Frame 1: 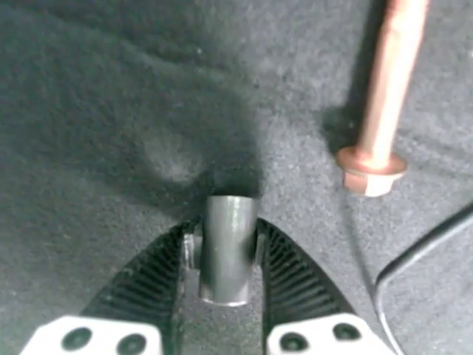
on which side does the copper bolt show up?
Right
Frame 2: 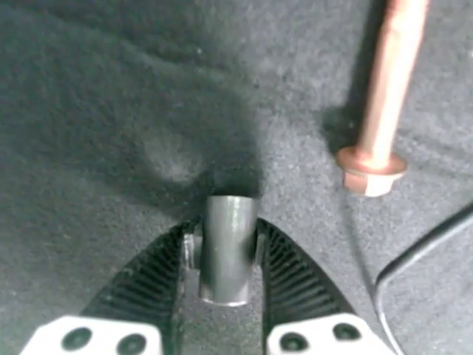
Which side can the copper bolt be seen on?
Right
